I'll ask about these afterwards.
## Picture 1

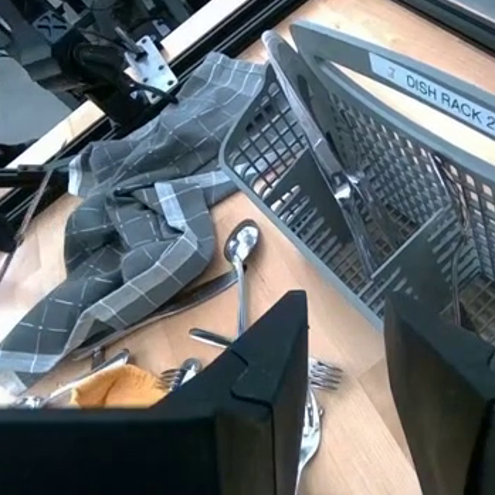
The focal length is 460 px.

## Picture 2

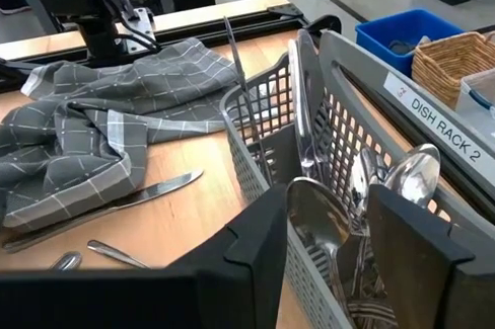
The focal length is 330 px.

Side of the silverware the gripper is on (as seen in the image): right
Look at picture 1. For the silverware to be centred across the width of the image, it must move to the left.
